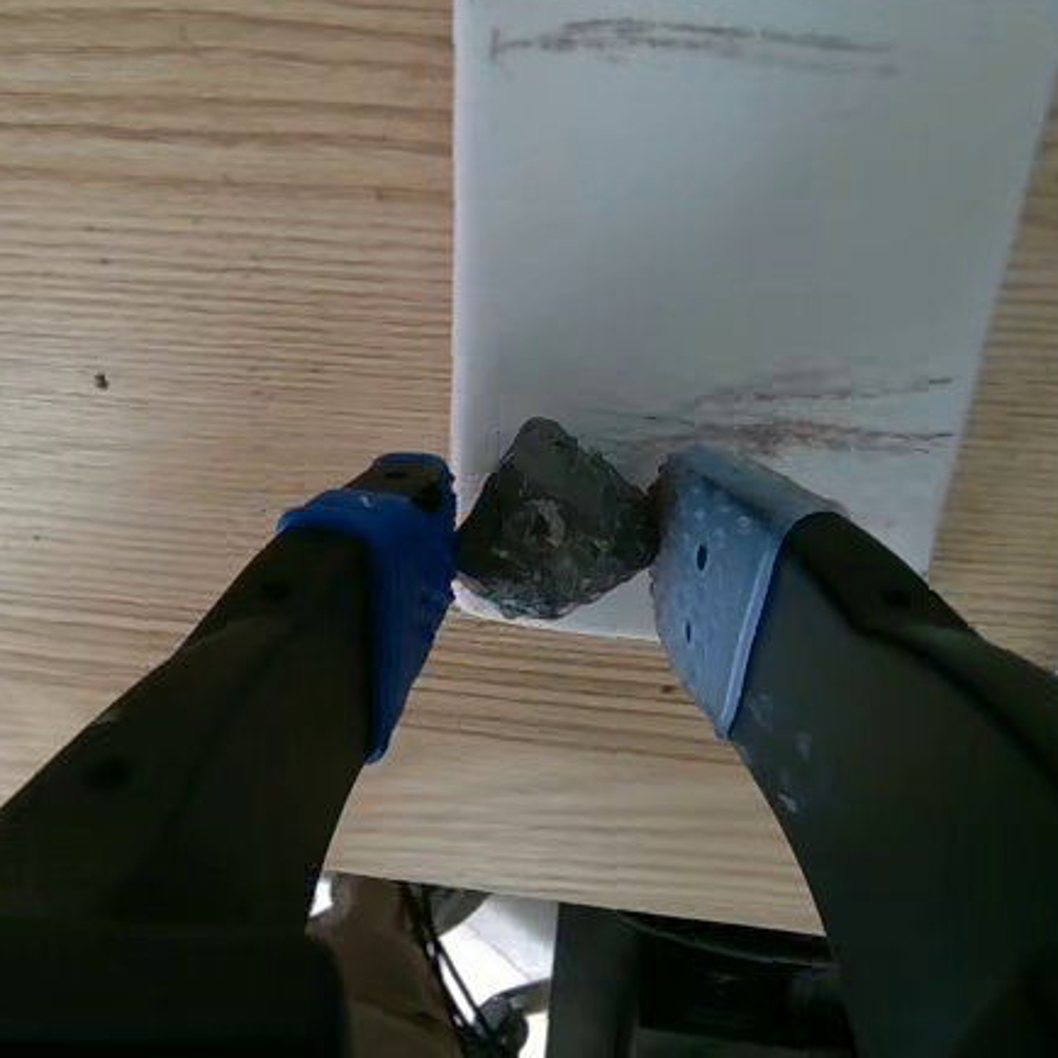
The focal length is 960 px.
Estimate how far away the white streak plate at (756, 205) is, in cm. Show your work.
True size: about 6.0 cm
Opposite edges: (458, 227), (1016, 230)
Size in pixels = sqrt((1016 - 458)^2 + (230 - 227)^2) = 558 px
Distance from the camera = focal length * true size / size in pixels = 960 * 6.0 / 558 = 10.3 cm
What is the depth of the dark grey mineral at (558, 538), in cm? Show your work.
True size: about 2.3 cm
Opposite edges: (483, 488), (622, 582)
Size in pixels = sqrt((622 - 483)^2 + (582 - 488)^2) = 168 px
Distance from the camera = focal length * true size / size in pixels = 960 * 2.3 / 168 = 13.1 cm
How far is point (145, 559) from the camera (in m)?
0.154
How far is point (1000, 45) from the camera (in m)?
0.093
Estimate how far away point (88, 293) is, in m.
0.135
